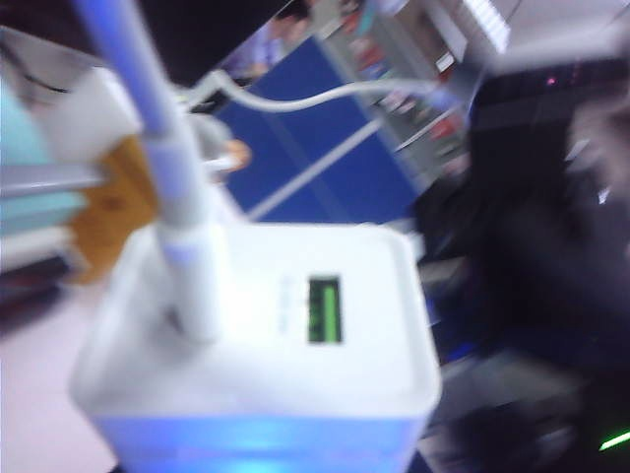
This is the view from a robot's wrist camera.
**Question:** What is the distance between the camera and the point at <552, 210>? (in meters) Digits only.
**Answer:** 0.205

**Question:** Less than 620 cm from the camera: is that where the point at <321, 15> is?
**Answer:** Yes.

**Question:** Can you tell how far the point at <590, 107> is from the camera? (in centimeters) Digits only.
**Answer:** 20.3

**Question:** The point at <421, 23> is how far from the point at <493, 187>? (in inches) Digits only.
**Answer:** 161.4

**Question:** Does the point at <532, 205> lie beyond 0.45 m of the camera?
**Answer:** No.

